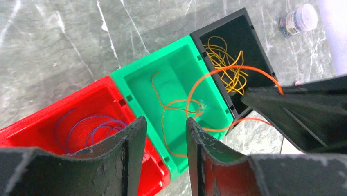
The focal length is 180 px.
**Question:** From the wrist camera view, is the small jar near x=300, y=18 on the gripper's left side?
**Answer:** no

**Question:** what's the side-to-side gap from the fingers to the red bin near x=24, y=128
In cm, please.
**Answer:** Looks like 14cm to the left.

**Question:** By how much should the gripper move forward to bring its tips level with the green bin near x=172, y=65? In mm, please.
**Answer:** That'd be 159mm.

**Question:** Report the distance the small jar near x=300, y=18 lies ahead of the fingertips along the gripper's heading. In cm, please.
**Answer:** The small jar near x=300, y=18: 31cm.

